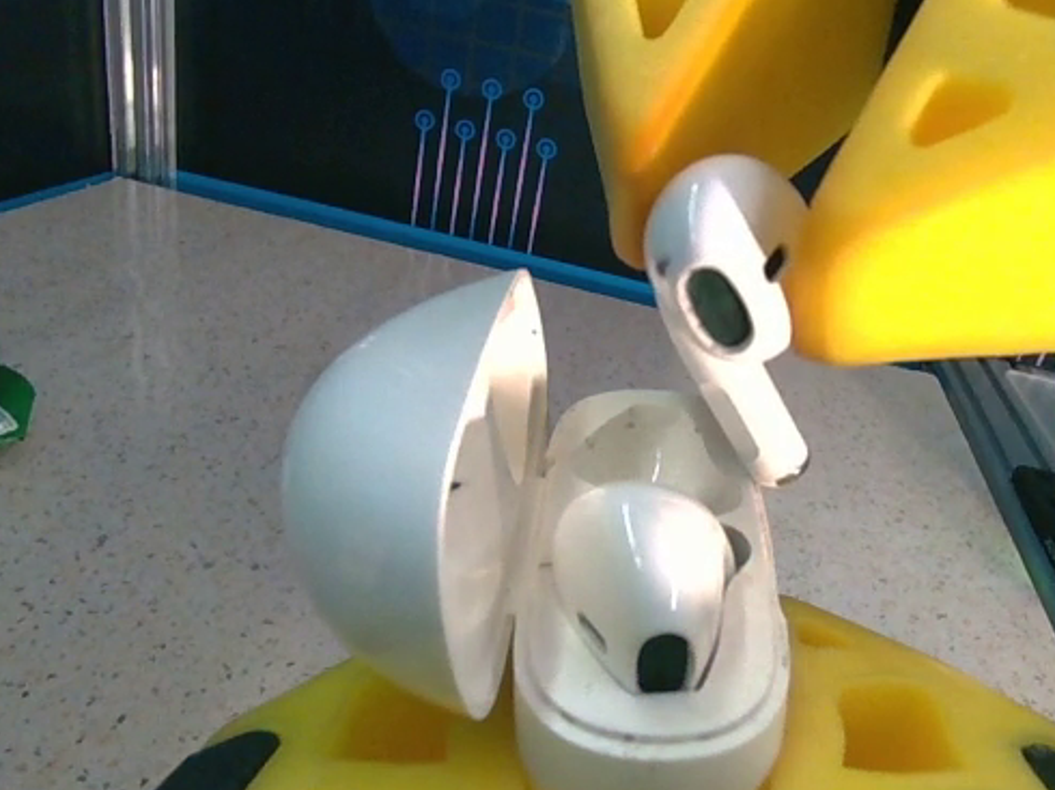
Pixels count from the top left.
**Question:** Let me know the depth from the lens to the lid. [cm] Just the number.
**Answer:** 6.0

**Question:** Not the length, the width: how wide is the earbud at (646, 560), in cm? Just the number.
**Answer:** 1.3

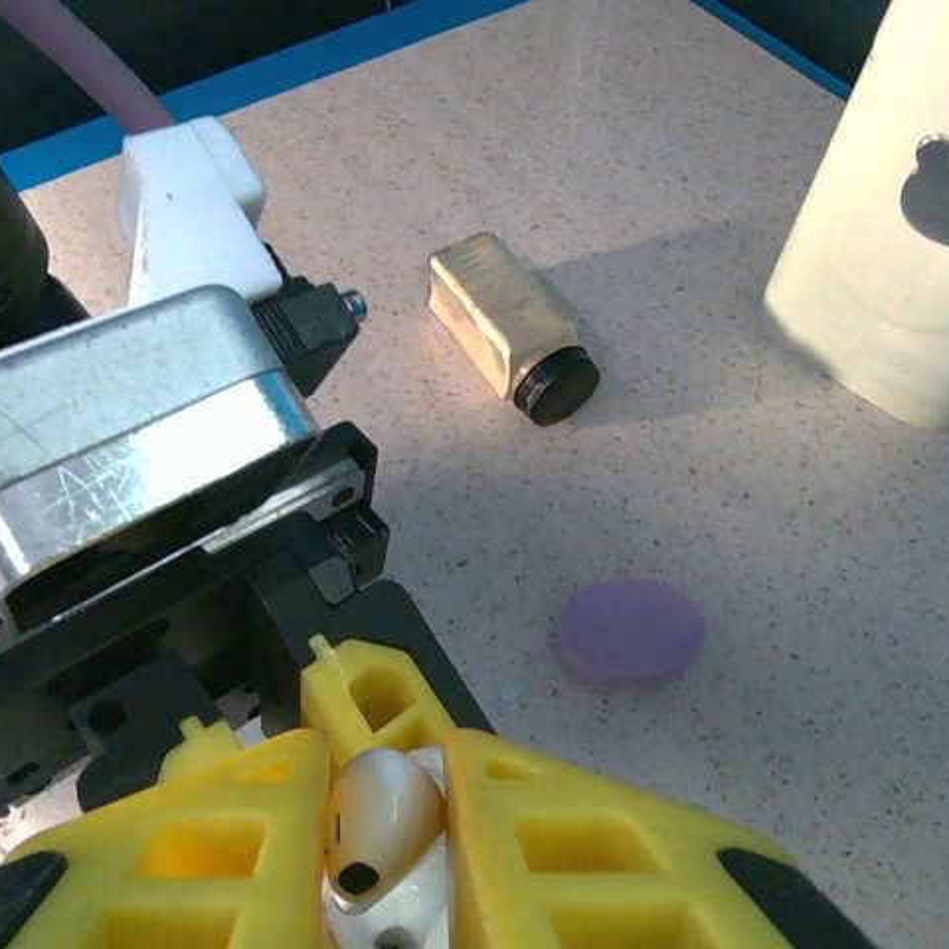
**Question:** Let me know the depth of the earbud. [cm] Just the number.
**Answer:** 8.3

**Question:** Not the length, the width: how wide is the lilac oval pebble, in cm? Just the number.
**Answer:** 4.3

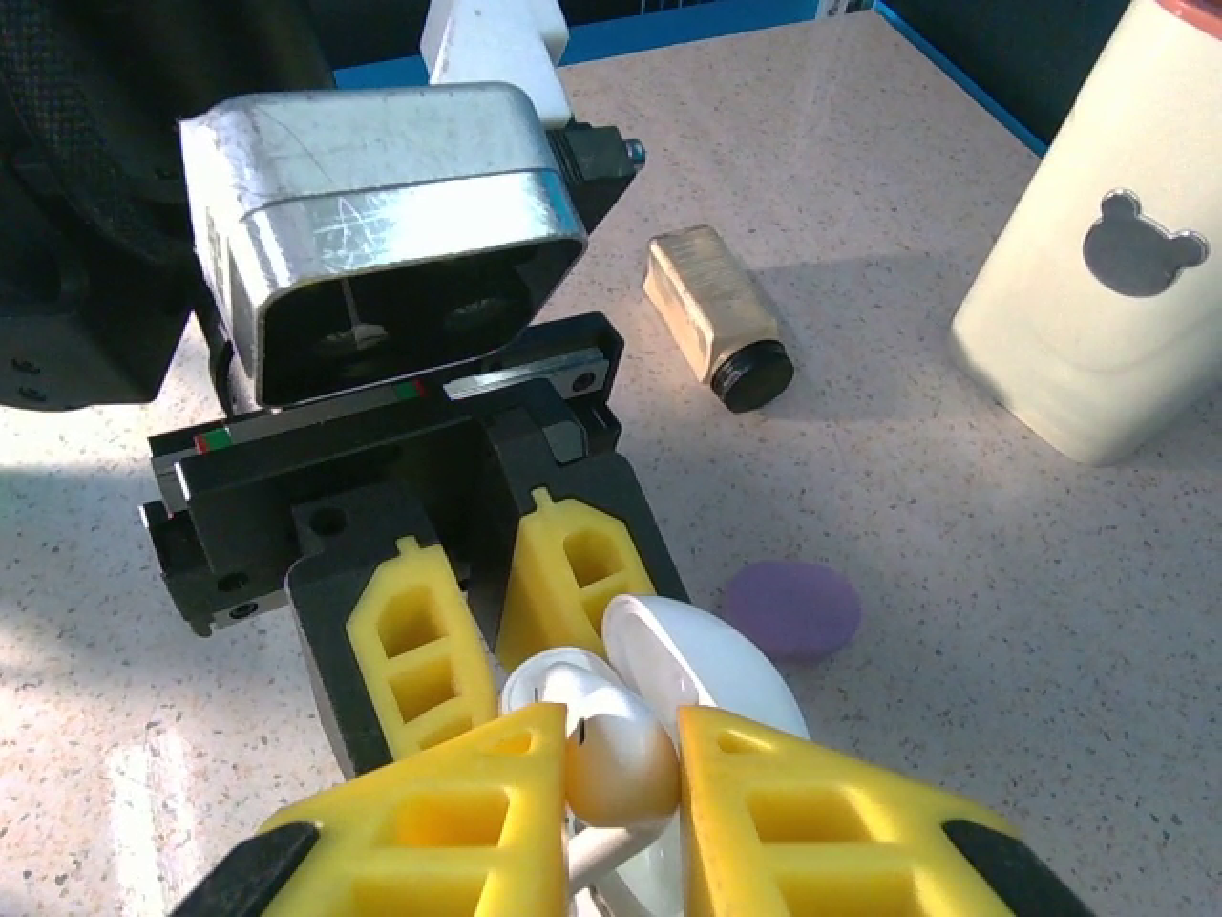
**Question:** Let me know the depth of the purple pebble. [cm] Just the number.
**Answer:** 32.5

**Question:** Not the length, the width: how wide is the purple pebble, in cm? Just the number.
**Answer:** 4.3

